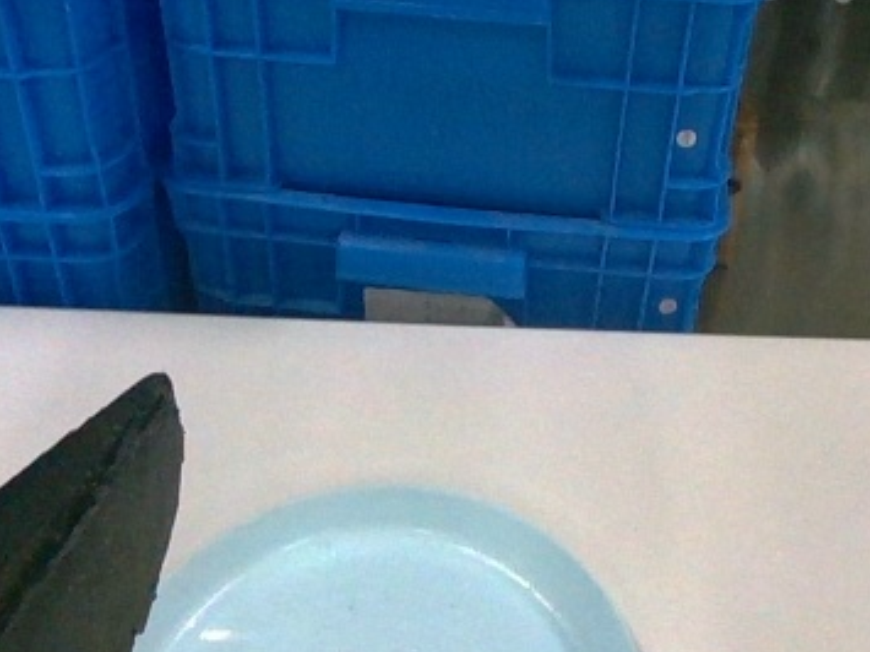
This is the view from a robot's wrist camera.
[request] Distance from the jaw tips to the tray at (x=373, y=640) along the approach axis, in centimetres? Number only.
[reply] 15.1
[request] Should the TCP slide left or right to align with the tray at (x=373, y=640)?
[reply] left
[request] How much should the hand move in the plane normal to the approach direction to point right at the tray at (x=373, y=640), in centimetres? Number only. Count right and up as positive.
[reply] -5.6, -25.2
